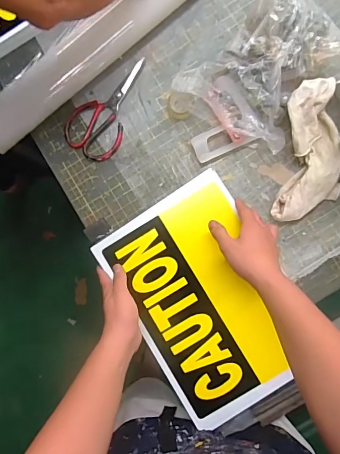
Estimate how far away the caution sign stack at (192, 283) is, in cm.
63.2
